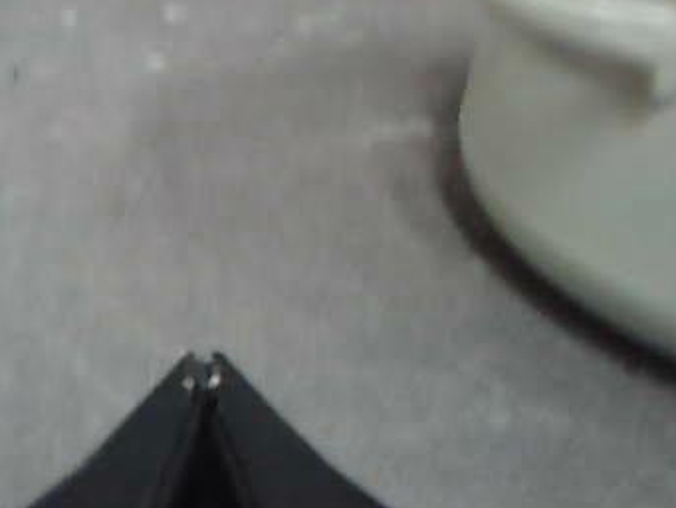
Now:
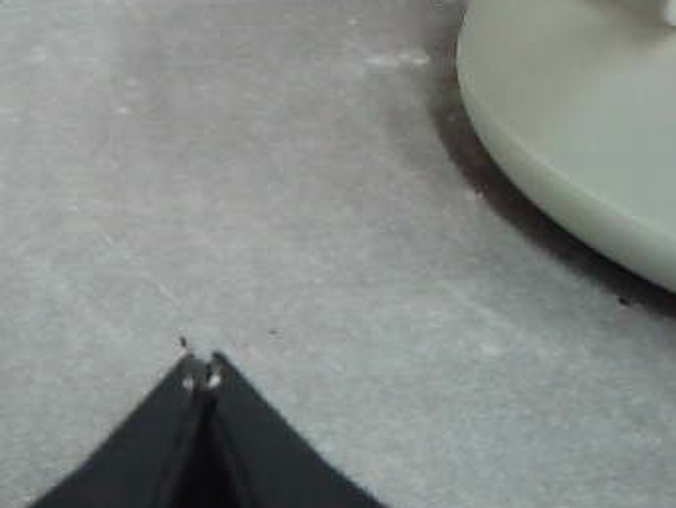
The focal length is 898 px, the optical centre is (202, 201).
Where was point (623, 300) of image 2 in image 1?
[629, 369]
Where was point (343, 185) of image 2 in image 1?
[352, 256]
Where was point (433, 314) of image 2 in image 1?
[441, 385]
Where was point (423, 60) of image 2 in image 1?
[428, 129]
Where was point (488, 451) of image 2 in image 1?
out of view
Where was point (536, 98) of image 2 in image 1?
[534, 172]
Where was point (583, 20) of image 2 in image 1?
[575, 100]
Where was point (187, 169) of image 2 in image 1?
[200, 243]
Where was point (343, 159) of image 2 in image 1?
[352, 230]
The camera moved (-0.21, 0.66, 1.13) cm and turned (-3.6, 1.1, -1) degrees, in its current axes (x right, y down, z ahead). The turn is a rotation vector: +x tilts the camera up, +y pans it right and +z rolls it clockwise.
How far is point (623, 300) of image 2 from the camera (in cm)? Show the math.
Same point in image 1: (629, 369)
Lens distortion: small
With the camera's turn undone = (629, 369) rotated by (3.6, -1.1, 1) degrees = (602, 317)
Shift in x = 602 - 623 = -21 px
Pixels from centre = 602 - 202 = 400 px
Depth = (focal length * move right - pixels from centre * move ahead) / shift = (898 * (-0.21) - 400 * 1.13) / (-21) = (-188.58 - 452) / (-21) = -640.58 / (-21) = 30.5 cm
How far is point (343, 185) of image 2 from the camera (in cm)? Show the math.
Same point in image 1: (352, 256)
Lens distortion: small
With the camera's turn undone = (352, 256) rotated by (3.6, -1.1, 1) degrees = (334, 202)
Shift in y = 202 - 185 = 17 px
Pixels from centre = 202 - 201 = 1 px
Depth = (focal length * move down - pixels from centre * move ahead) / shift = (898 * 0.66 - 1 * 1.13) / 17 = (592.68 - 1.13) / 17 = 591.55 / 17 = 34.8 cm
